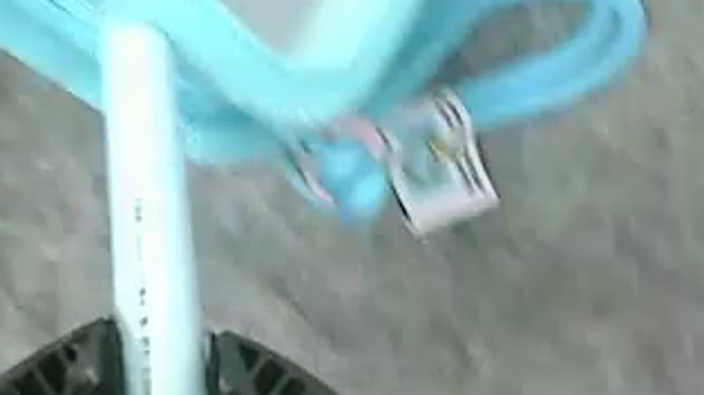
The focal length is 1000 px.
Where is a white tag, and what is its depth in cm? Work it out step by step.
Pixel: (441, 181)
Edges: (414, 106), (456, 222)
Span in pixels = sqrt((456 - 414)^2 + (222 - 106)^2) = 123 px
Real span ≈ 3.1 cm
Depth = focal length * real span / span in pixels = 1000 * 3.1 / 123 = 25.2 cm
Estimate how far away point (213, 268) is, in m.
0.247
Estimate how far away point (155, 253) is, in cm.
14.1
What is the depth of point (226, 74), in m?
0.172
